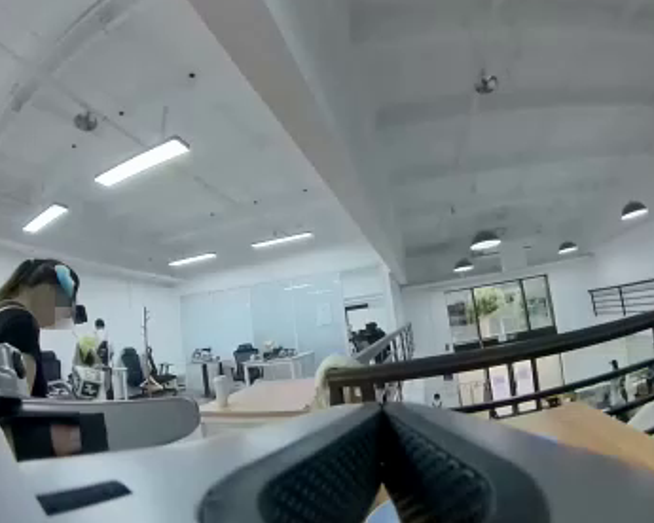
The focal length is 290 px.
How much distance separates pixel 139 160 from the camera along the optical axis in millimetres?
2456

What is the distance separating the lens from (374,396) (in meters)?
1.13

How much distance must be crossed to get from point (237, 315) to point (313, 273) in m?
1.88

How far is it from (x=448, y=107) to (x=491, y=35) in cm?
107.5

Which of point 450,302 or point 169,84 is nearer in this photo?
point 169,84

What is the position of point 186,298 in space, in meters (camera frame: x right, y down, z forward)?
(-3.295, 0.843, 6.545)

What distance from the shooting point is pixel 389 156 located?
405.3 centimetres

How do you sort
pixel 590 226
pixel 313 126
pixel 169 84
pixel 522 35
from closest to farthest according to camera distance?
pixel 313 126
pixel 522 35
pixel 169 84
pixel 590 226

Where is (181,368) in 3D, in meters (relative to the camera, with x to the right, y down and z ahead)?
(-3.244, 2.290, 5.904)

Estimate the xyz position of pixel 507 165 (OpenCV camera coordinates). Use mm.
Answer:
(2989, -1667, 4087)

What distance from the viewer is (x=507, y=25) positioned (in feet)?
6.16

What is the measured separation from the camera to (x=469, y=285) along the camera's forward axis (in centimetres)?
617.4

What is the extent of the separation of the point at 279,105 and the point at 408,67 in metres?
2.13

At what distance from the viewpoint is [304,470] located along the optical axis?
0.227ft

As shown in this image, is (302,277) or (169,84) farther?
(302,277)

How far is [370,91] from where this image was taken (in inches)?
113.60

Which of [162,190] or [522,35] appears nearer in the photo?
[522,35]

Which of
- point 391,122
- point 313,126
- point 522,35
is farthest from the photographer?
point 391,122

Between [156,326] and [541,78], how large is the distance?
7929 millimetres

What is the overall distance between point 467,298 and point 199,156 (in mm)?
6029

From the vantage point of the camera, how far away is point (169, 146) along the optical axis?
236.2 cm

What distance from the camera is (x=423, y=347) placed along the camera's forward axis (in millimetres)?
6115

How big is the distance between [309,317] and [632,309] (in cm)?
724.9
